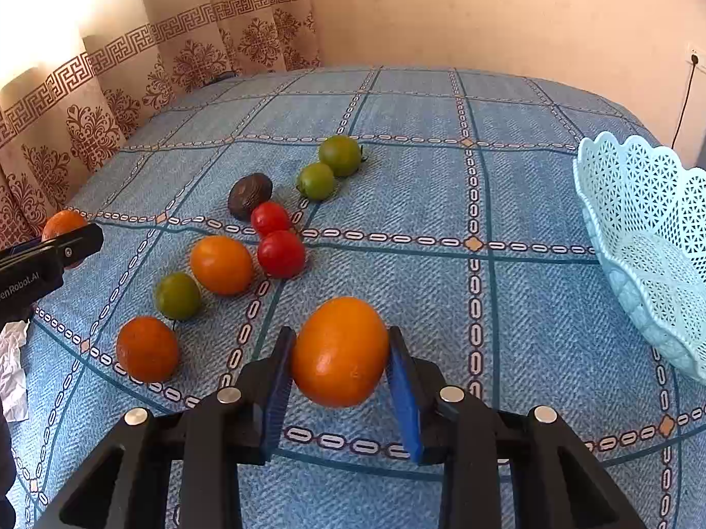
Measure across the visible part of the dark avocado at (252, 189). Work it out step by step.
Physical span ≈ 3.8 cm
Edge pixels: (231, 212), (266, 176)
Span in pixels = √((266 - 231)² + (212 - 176)²) = 50 px
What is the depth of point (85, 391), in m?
0.15
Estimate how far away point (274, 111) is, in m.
0.36
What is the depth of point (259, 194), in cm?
21.9
